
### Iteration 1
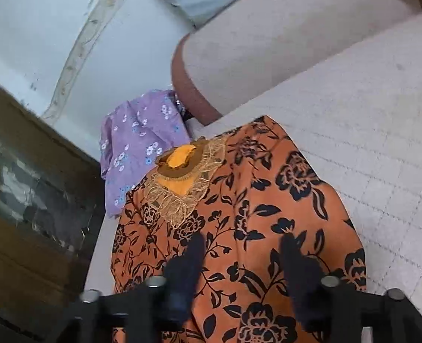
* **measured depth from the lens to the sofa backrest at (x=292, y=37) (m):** 0.431
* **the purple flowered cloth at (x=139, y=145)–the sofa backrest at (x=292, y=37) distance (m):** 0.522
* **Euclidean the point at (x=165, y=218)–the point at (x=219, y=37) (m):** 0.457

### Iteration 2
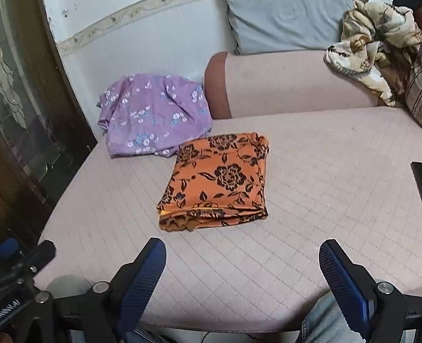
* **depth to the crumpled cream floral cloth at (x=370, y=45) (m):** 0.607
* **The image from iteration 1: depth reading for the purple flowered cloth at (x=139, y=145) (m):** 0.682
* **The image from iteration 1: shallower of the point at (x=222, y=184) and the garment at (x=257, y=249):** garment at (x=257, y=249)
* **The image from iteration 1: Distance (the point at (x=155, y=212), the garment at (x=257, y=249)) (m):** 0.312
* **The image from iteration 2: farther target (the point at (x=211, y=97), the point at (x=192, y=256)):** point at (x=211, y=97)
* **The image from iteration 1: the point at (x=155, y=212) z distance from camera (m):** 0.502
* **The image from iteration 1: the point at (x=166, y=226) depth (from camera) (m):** 0.442
